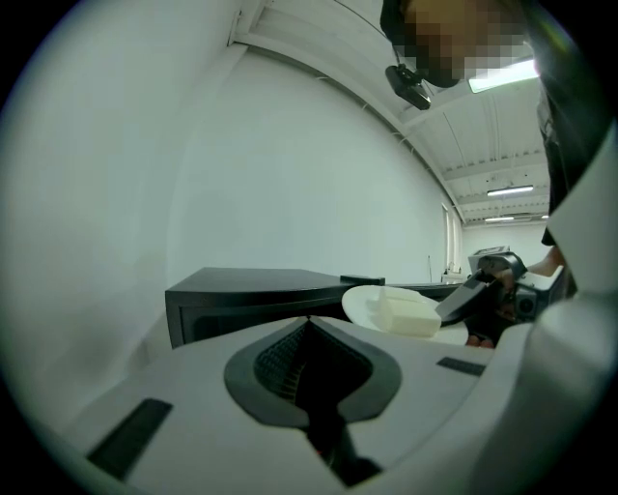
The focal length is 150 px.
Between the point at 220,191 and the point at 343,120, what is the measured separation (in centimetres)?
123.1

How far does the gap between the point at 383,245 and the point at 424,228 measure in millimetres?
1164

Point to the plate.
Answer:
(364, 302)

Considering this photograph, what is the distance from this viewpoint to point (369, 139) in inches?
48.23

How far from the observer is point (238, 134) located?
63.5cm

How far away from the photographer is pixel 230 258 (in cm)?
61.5

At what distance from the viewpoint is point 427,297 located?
0.267 meters

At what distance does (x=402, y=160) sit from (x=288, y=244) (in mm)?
1942

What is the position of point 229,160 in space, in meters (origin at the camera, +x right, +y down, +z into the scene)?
(-0.401, -0.436, 0.617)

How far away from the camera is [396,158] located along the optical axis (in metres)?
1.486

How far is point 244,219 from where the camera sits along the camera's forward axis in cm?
65.6

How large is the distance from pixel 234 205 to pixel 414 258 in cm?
189.6

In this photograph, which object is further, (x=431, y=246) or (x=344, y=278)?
(x=431, y=246)

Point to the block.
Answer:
(407,314)

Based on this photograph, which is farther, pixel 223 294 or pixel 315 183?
pixel 315 183

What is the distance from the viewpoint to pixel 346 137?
1.050m

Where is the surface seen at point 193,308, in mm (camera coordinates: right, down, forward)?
(-151, 82, 152)

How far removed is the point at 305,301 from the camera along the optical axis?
0.781 feet

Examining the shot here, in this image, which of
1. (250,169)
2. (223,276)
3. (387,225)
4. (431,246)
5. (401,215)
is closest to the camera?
(223,276)
